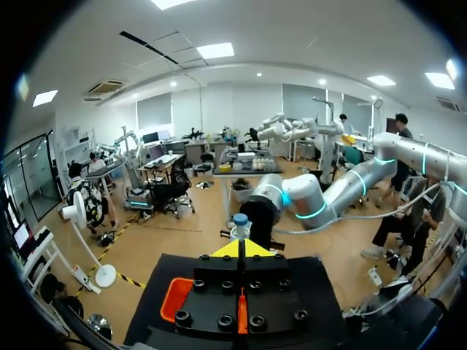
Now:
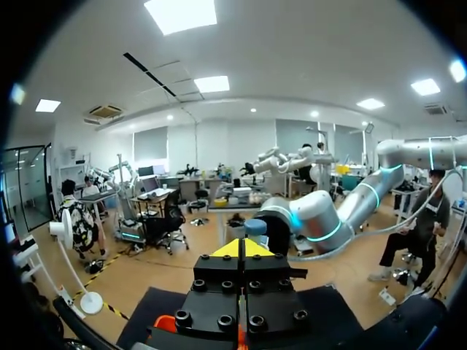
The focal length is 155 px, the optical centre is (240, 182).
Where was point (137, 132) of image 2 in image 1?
[140, 100]
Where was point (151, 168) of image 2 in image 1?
[156, 134]
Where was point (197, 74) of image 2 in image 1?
[199, 42]
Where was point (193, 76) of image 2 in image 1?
[195, 44]
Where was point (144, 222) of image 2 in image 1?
[152, 189]
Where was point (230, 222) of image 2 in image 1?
[234, 186]
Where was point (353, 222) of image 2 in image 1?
[337, 206]
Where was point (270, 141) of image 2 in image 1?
[276, 104]
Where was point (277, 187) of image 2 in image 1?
[282, 150]
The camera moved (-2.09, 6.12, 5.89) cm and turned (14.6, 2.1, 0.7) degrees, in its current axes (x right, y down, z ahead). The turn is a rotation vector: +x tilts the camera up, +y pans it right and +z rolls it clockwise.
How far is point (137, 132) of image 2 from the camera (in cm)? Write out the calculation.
Match in image 1: (140, 100)
Lens distortion: too large to triangulate
Estimated depth: about 472.1 cm
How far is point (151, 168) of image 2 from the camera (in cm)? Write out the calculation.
Match in image 1: (156, 134)
Lens distortion: too large to triangulate
Estimated depth: about 477.7 cm
